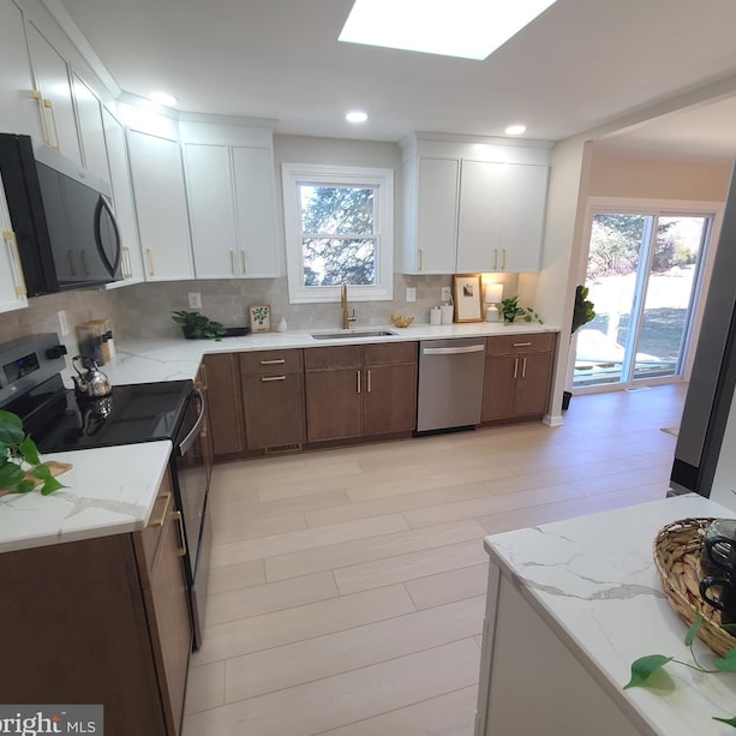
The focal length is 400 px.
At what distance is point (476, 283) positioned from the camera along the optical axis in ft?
12.5

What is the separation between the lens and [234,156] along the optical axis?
110 inches

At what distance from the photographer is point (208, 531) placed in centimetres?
205

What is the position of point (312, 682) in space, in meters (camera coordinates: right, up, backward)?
(-0.20, -1.14, -1.48)

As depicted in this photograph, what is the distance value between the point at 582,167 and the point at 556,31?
1.74 m

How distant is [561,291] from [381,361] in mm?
1699

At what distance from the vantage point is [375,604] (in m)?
1.80

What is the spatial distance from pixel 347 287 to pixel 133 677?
298 centimetres

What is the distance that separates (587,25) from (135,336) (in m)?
3.29

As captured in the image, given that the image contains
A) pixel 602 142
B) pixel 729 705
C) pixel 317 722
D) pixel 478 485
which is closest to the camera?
pixel 729 705

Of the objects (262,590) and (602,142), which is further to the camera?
(602,142)

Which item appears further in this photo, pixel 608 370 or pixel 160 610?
pixel 608 370

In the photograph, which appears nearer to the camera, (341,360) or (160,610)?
(160,610)

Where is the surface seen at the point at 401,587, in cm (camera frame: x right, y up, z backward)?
(16, -102, -189)

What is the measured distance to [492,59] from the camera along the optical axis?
6.37ft

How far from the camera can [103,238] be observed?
1.64m

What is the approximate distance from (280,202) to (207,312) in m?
1.08

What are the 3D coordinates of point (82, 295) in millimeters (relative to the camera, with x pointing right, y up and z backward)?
(-1671, 423, -2326)

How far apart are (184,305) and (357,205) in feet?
5.50

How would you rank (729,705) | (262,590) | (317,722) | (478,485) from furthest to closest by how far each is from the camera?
(478,485) → (262,590) → (317,722) → (729,705)

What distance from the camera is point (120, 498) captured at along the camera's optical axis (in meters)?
1.01

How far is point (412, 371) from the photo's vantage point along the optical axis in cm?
324

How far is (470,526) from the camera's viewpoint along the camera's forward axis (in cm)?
230
